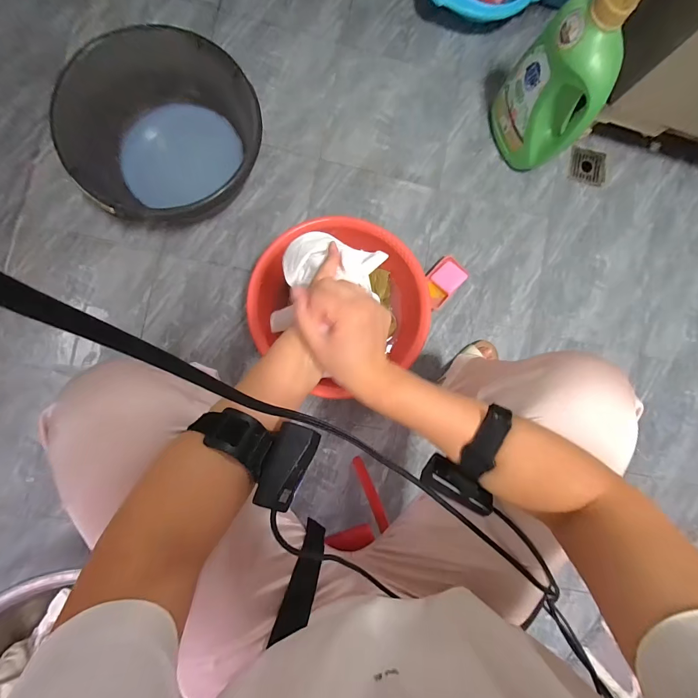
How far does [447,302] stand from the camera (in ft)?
2.83

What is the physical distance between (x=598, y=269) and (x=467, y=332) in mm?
409

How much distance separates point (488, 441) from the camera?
1.002 feet

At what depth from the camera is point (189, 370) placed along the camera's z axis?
12.3cm

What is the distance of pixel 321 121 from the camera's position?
33.93 inches

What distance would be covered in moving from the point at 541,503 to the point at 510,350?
0.66 metres

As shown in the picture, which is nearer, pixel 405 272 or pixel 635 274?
pixel 405 272

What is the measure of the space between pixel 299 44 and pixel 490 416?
1030mm

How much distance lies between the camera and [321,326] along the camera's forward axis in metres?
0.32

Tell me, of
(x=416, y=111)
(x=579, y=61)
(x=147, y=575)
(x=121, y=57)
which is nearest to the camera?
(x=147, y=575)

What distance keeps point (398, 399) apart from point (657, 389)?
39.67 inches

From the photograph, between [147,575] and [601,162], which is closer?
[147,575]

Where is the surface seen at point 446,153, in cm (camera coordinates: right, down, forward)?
(25.3, -50.5, 89.2)

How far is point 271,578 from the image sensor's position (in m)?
0.38

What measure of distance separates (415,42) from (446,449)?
1080 millimetres

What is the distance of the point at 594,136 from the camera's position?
3.079 feet

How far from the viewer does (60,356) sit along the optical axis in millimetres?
862

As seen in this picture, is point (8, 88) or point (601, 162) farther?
point (601, 162)

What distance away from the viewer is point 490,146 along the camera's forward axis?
2.979 ft

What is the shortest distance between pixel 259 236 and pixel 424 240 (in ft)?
1.36

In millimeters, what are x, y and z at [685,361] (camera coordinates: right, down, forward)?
(928, 34, 953)

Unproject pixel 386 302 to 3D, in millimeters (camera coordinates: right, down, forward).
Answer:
(89, -110, 812)

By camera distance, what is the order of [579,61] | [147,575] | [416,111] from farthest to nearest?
[416,111], [579,61], [147,575]
